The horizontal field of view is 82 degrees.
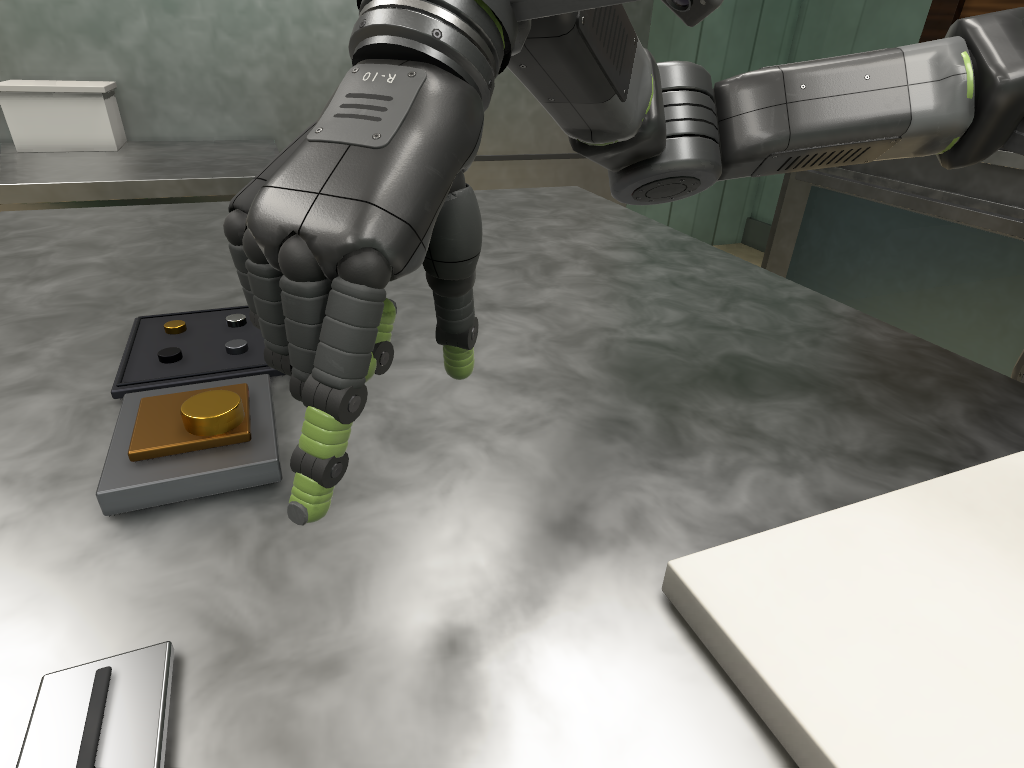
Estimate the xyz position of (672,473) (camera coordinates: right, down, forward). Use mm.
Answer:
(110, 62, 408)

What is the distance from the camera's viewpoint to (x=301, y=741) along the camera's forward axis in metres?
0.243

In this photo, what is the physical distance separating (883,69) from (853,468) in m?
0.316

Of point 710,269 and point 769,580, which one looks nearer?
point 769,580

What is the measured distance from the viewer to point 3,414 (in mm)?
437

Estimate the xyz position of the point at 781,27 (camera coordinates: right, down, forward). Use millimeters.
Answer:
(1598, -2114, 3518)

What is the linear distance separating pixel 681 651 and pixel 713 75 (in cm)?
391.5

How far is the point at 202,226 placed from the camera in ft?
2.882

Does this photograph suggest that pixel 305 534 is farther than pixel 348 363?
Yes

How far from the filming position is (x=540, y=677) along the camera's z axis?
0.272 metres

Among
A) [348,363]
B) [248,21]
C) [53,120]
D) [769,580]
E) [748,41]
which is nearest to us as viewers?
[348,363]

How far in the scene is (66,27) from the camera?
1.555 metres

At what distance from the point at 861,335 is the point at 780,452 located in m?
0.277

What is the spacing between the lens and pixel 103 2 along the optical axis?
155.9cm

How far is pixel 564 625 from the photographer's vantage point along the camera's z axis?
11.69 inches

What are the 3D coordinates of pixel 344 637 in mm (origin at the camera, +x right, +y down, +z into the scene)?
(-81, 122, 286)

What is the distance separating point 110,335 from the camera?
0.556m

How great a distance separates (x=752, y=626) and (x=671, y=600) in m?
0.045

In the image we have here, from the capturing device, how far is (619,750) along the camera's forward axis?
24.5 centimetres

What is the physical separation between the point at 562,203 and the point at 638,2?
1.446m

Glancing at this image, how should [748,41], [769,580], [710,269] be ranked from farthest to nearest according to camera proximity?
[748,41], [710,269], [769,580]

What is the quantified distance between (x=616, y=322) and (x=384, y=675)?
0.445 meters
